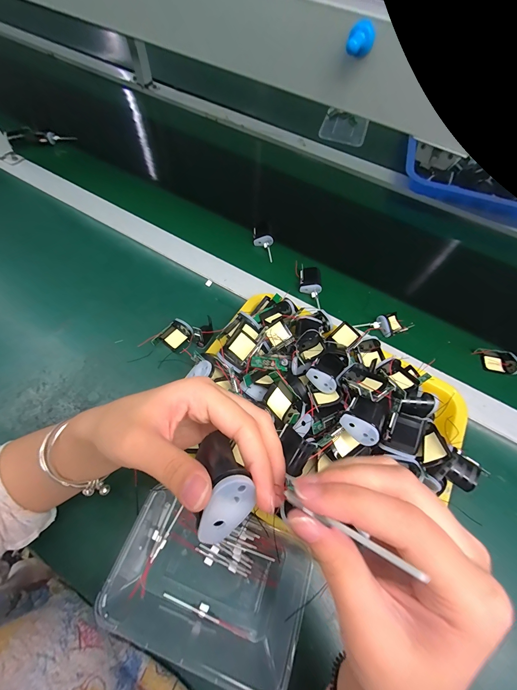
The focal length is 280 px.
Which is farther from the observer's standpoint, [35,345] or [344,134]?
[344,134]

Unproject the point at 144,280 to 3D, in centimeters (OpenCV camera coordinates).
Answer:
(-19.3, -10.8, 47.1)

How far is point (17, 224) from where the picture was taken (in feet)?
1.629

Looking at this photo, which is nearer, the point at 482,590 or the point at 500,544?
the point at 482,590

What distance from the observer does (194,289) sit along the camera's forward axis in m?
0.467

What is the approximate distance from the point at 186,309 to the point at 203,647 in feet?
1.293

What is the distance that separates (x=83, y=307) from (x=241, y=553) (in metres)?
0.406

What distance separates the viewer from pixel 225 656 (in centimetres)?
25.6

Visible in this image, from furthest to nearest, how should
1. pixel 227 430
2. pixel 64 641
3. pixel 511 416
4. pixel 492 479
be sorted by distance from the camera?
1. pixel 511 416
2. pixel 492 479
3. pixel 64 641
4. pixel 227 430

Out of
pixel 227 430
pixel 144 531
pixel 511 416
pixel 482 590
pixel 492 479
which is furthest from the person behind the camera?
pixel 511 416

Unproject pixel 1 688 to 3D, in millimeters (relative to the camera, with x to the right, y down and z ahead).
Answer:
(-154, 205, 167)

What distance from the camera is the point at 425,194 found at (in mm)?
619

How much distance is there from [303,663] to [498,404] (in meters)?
0.395

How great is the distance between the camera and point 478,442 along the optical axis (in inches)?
14.55

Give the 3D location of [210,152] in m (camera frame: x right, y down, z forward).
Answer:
(-0.122, -0.487, 0.708)

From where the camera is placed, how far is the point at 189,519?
12.18 inches

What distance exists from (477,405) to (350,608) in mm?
401

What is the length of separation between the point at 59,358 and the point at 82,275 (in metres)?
0.155

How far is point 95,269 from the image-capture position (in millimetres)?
474

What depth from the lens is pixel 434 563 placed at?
0.310 feet

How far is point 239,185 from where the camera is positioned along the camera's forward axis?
28.55 inches

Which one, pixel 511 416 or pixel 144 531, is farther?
pixel 511 416

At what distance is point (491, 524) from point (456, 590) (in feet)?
1.127
